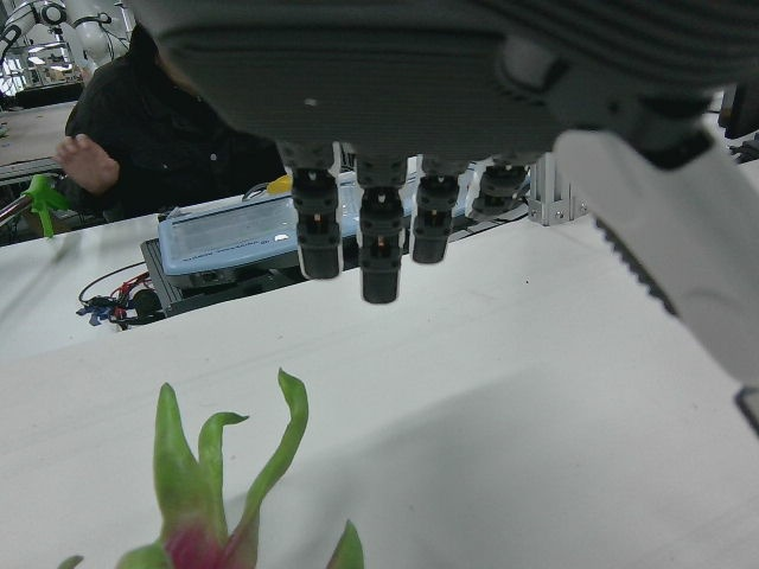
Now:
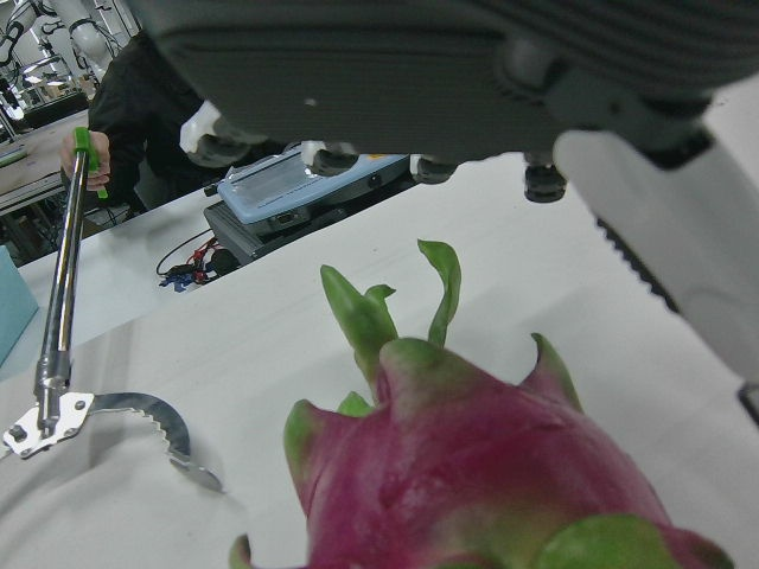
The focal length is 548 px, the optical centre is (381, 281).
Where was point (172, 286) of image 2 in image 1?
[88, 317]
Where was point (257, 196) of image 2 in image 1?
[191, 245]
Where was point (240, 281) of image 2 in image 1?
[134, 342]
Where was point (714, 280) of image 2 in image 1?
on the gripper
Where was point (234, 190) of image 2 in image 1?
[171, 232]
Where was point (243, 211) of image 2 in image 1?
[169, 260]
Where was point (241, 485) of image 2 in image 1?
out of view
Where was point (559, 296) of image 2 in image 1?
[436, 441]
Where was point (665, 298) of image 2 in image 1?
on the gripper
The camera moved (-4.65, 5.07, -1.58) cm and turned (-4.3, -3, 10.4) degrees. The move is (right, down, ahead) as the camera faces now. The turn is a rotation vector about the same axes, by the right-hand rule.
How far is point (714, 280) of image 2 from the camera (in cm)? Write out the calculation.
Same point in image 1: it moves with the camera, so can't triangulate
Depth ≈ 7.7 cm
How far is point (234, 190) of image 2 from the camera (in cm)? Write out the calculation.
Same point in image 1: (171, 232)
Lens distortion: small
Without the rotation = (171, 232) rotated by (4.3, 3, -10.4) degrees = (193, 228)
Shift in x = 193 − 234 = -41 px
Pixels from centre = 193 − 381 = -188 px
Depth = (focal length × move right − pixels from centre × move ahead) / shift = (548 × (-4.65) − (-188) × (-1.58)) / (-41) = (-2548.2 − 297.04) / (-41) = -2845.24 / (-41) = 69.4 cm
